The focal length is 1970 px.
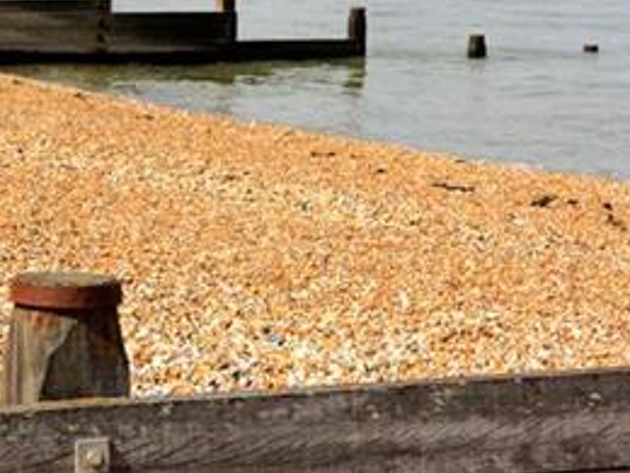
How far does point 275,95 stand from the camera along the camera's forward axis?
28662mm

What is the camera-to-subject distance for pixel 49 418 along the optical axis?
4.38 metres

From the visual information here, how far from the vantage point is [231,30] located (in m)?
31.1

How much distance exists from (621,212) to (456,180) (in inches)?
63.5

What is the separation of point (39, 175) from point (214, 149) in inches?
182

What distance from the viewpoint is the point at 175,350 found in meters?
8.26

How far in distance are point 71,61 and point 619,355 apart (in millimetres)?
21318

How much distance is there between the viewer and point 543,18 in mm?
45882

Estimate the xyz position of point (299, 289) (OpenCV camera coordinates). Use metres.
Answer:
(-0.08, 0.28, 10.27)

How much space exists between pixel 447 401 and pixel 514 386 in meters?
0.18

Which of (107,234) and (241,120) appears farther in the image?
(241,120)

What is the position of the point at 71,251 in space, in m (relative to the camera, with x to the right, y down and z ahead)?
(-1.35, 0.08, 10.86)

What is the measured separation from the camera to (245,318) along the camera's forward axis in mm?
9178

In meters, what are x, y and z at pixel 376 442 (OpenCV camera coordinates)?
(0.15, 0.49, 4.67)

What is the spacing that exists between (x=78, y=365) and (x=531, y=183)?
13.8 metres

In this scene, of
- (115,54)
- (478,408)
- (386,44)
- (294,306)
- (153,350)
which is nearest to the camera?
(478,408)

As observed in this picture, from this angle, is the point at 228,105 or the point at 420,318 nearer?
the point at 420,318

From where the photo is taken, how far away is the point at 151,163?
1531 cm

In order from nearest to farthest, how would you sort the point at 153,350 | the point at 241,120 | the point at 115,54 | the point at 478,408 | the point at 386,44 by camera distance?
1. the point at 478,408
2. the point at 153,350
3. the point at 241,120
4. the point at 115,54
5. the point at 386,44

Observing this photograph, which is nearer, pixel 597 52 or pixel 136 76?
pixel 136 76

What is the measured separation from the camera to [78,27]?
2958 centimetres

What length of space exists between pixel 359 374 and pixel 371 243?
13.2 ft

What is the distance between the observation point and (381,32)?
4061cm
